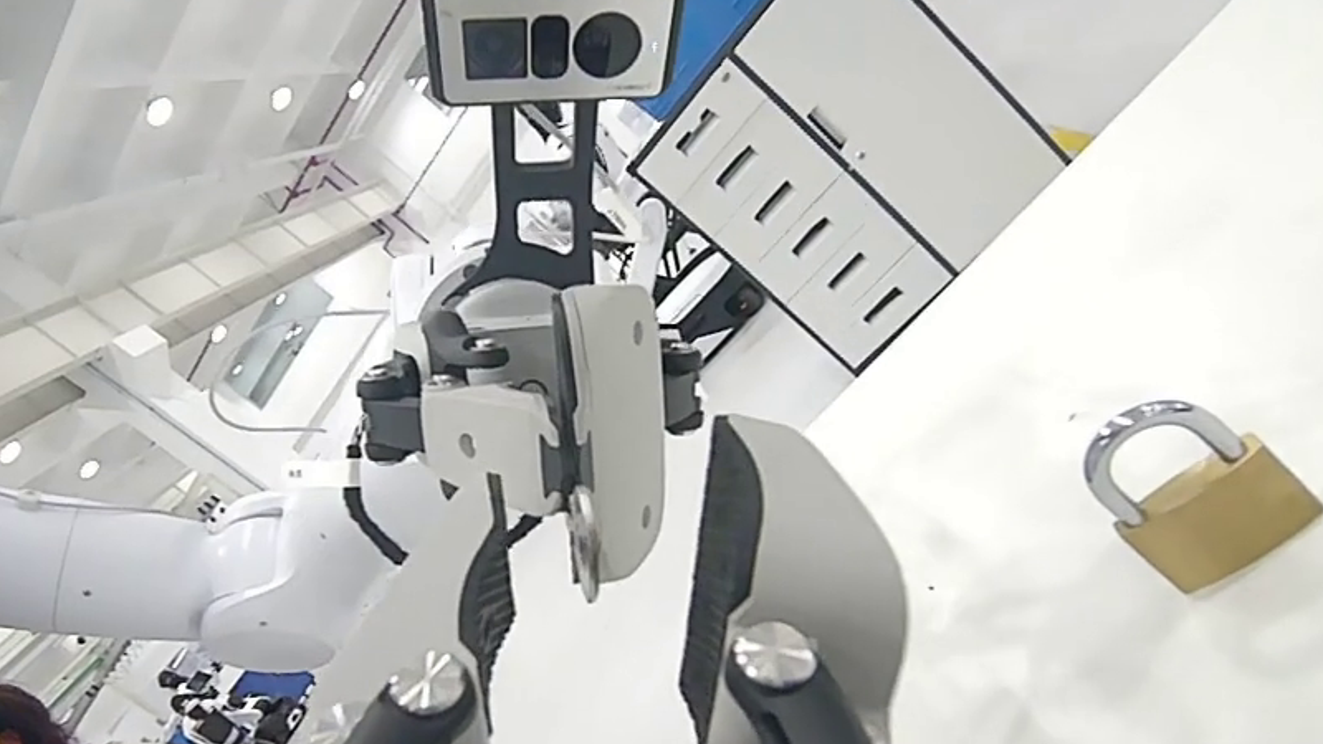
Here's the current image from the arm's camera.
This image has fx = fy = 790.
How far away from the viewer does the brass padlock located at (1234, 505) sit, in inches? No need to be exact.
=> Roughly 9 in
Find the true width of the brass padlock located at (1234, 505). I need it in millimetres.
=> Roughly 58 mm
